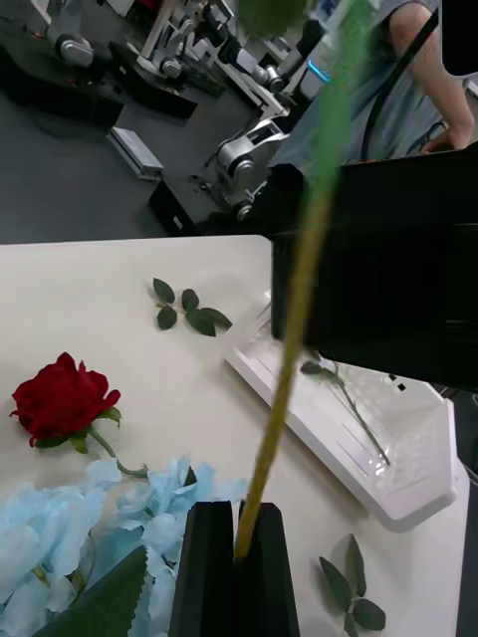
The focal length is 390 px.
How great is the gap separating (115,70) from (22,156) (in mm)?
1882

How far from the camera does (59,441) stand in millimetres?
360

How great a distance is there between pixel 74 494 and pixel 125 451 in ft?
0.459

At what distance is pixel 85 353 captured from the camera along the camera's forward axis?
44.6 cm

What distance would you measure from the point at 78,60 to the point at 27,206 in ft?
4.089

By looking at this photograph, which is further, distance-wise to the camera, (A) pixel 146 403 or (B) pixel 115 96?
(B) pixel 115 96

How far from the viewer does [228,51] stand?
1.868 metres

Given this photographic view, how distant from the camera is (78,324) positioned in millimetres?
465

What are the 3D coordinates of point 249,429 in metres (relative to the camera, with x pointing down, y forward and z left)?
(0.149, 0.525, -0.017)

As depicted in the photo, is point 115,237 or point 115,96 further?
point 115,96

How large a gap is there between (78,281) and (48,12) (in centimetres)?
268.9

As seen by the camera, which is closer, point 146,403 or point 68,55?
point 146,403

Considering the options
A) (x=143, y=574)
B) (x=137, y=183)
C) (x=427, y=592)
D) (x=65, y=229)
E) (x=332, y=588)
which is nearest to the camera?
(x=143, y=574)

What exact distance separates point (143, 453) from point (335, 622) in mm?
276

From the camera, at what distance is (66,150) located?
7.108ft

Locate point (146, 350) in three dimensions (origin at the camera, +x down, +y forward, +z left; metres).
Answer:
(0.041, 0.505, 0.116)

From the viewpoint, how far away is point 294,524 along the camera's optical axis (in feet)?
1.538

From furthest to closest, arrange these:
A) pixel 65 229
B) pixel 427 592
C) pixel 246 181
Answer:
pixel 246 181, pixel 65 229, pixel 427 592

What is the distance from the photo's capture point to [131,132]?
8.649ft

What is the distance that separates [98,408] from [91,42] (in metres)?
2.835

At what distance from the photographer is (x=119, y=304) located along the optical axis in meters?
0.530

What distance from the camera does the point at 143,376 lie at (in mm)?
475

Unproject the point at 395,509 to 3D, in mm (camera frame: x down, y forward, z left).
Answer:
(266, 541, -222)
